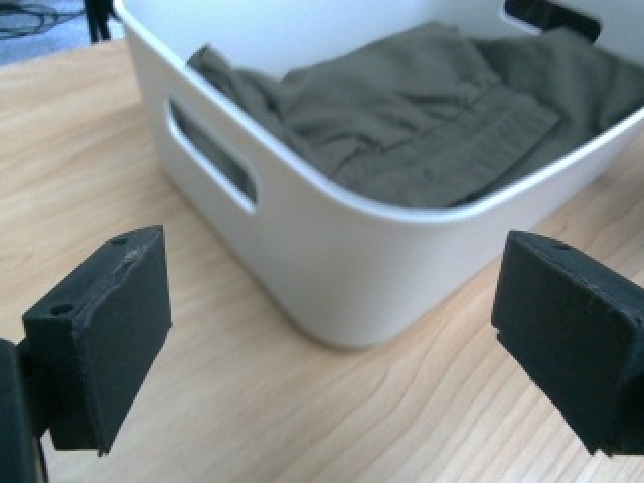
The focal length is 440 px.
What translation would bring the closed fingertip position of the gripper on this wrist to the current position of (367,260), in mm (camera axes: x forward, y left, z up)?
(27, -13, 1)

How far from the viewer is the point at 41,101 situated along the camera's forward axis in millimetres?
289

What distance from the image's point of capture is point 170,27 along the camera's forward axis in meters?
0.227

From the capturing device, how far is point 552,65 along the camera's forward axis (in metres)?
0.293

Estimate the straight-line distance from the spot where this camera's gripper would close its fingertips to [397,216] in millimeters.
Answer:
25

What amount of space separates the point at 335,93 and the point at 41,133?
0.189m

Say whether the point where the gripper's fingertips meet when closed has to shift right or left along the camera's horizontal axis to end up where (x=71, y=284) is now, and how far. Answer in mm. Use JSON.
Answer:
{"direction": "left", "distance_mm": 45}

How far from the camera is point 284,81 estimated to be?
245 millimetres

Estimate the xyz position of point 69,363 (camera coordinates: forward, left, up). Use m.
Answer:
(0.064, 0.039, -0.019)

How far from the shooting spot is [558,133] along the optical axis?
27.9cm

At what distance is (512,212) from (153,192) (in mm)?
186

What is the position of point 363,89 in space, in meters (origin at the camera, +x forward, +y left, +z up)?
(0.257, -0.024, 0.089)

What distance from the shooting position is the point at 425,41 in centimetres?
31.5

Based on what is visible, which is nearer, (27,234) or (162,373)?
(162,373)

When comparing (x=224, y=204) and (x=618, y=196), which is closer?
(x=224, y=204)

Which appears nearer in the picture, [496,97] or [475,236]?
[475,236]

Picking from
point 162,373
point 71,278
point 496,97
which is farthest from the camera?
point 496,97

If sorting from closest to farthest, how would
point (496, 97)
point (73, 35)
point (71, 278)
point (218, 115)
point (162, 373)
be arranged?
1. point (71, 278)
2. point (218, 115)
3. point (162, 373)
4. point (496, 97)
5. point (73, 35)

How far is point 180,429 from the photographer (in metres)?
0.164

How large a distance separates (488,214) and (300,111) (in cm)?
13.2

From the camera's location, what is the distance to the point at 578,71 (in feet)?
0.951

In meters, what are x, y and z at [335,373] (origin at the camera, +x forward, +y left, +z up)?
(0.188, -0.005, -0.057)

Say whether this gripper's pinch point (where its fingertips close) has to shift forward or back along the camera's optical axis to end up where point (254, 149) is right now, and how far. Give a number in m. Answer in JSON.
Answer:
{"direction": "forward", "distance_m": 0.029}

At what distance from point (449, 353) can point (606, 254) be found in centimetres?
12.4

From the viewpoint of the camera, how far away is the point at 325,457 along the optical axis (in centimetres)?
16.6

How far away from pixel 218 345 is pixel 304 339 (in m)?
0.039

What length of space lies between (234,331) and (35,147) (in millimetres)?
181
